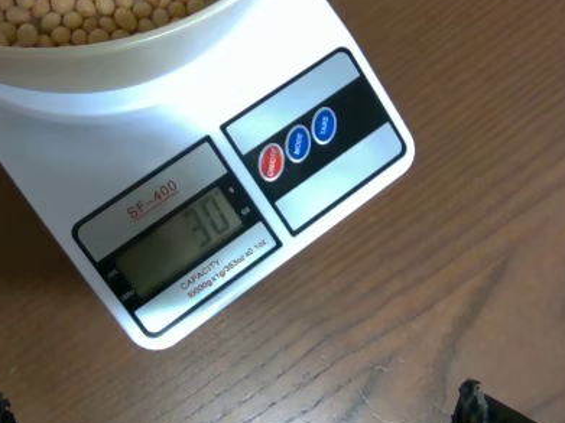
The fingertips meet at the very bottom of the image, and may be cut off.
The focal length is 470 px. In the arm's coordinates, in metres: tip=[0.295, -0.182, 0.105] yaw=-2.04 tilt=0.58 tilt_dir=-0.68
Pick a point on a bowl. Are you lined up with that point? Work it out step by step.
Bowl: pixel (110, 65)
Where the gripper would land: (196, 358)
Offset right in the image ≈ -0.030 m
Offset up in the image ≈ 0.083 m
Image right, in the arm's axes = (cos(yaw), sin(yaw)) = (cos(-2.04), sin(-2.04)) = (-0.452, -0.892)
Image up, in the arm's axes = (-sin(yaw), cos(yaw)) = (0.892, -0.452)
Move = offset right × image right + offset up × image up = -0.030 × (-0.452, -0.892) + 0.083 × (0.892, -0.452) = (0.088, -0.011) m
New position = tip + move = (0.295, -0.182) + (0.088, -0.011) = (0.383, -0.193) m
Length of the move = √(0.088² + (-0.011)²) = 0.089 m
Lined up (within 0.02 m)? 0.089 ≥ 0.02, so no
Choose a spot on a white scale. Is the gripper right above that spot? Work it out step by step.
White scale: pixel (188, 173)
Where the gripper would land: (196, 358)
Offset right in the image ≈ -0.006 m
Offset up in the image ≈ 0.076 m
Image right, in the arm's axes = (cos(yaw), sin(yaw)) = (cos(-2.04), sin(-2.04)) = (-0.452, -0.892)
Image up, in the arm's axes = (-sin(yaw), cos(yaw)) = (0.892, -0.452)
Move = offset right × image right + offset up × image up = -0.006 × (-0.452, -0.892) + 0.076 × (0.892, -0.452) = (0.071, -0.029) m
New position = tip + move = (0.295, -0.182) + (0.071, -0.029) = (0.366, -0.211) m
Length of the move = √(0.071² + (-0.029)²) = 0.077 m
Lined up (within 0.02 m)? 0.077 ≥ 0.02, so no
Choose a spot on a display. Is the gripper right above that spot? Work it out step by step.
Display: pixel (191, 236)
Where the gripper would land: (196, 358)
Offset right in the image ≈ -0.005 m
Offset up in the image ≈ 0.051 m
Image right, in the arm's axes = (cos(yaw), sin(yaw)) = (cos(-2.04), sin(-2.04)) = (-0.452, -0.892)
Image up, in the arm's axes = (-sin(yaw), cos(yaw)) = (0.892, -0.452)
Move = offset right × image right + offset up × image up = -0.005 × (-0.452, -0.892) + 0.051 × (0.892, -0.452) = (0.048, -0.019) m
New position = tip + move = (0.295, -0.182) + (0.048, -0.019) = (0.343, -0.201) m
Length of the move = √(0.048² + (-0.019)²) = 0.052 m
Lined up (within 0.02 m)? 0.052 ≥ 0.02, so no
